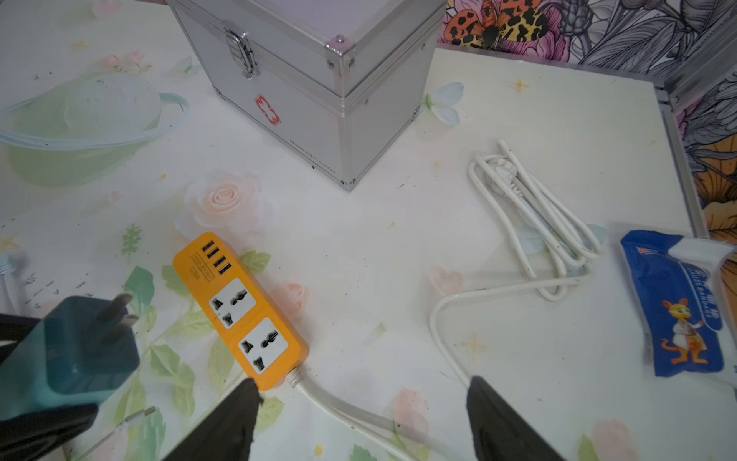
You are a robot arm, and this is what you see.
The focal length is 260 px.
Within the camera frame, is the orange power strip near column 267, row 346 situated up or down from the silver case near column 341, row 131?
down
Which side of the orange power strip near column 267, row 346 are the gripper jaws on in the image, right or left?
right
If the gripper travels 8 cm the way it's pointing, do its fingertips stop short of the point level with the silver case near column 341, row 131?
Yep.
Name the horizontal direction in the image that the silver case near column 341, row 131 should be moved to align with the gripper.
right
